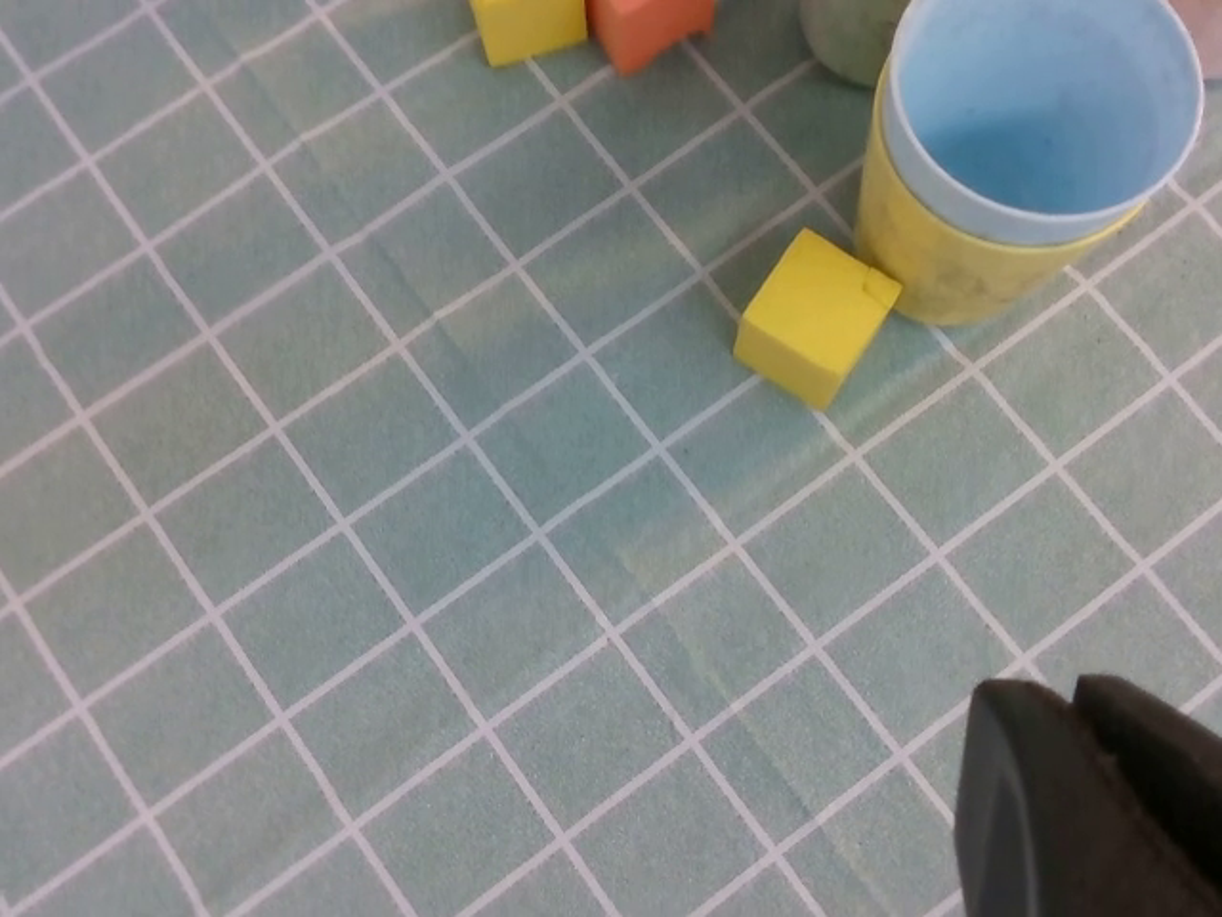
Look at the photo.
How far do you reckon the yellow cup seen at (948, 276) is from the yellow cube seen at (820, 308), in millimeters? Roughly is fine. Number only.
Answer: 37
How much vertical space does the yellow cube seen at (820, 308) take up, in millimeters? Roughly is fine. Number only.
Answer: 35
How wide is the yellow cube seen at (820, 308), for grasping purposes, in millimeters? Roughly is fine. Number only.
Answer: 35
